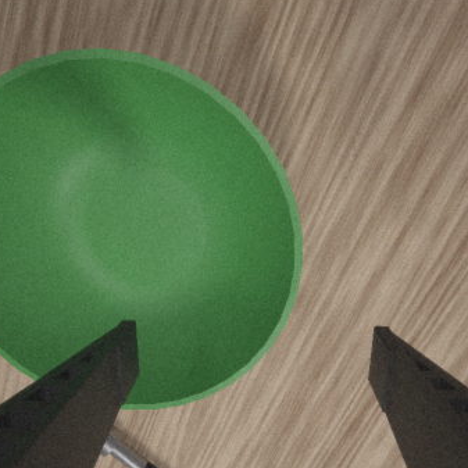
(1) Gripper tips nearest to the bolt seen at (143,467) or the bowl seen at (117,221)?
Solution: The bowl
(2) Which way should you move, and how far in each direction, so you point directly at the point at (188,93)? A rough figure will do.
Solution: 1 in to the left, then 3 in up
